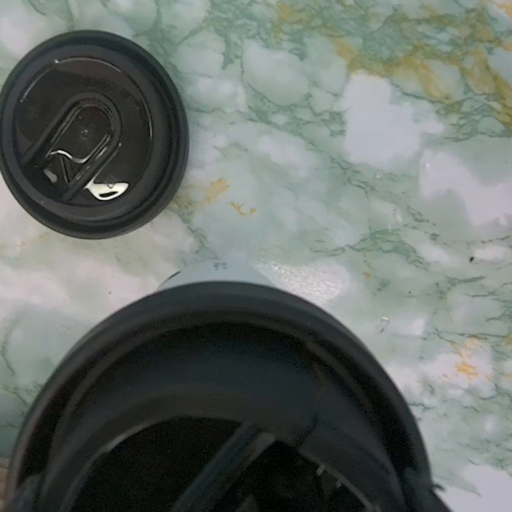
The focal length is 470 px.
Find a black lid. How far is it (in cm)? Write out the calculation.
Location: (89, 126)
Edge pixels: (3, 174), (177, 95)
Span in pixels = √((177 − 3)² + (174 − 95)²) = 191 px
Real span ≈ 8.3 cm
Depth = focal length × real span / span in pixels = 470 × 8.3 / 191 = 20.4 cm
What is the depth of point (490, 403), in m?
0.263
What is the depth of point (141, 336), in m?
0.094
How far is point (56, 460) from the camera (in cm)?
8.3
